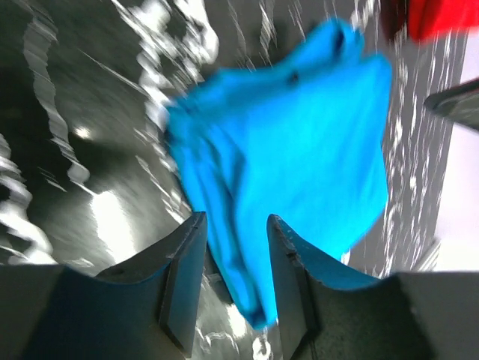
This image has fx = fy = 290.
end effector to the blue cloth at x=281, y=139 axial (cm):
8.2
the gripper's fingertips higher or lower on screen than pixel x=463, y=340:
higher
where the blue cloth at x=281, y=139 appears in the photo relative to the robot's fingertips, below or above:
above
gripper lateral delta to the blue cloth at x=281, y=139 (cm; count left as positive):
-3.2
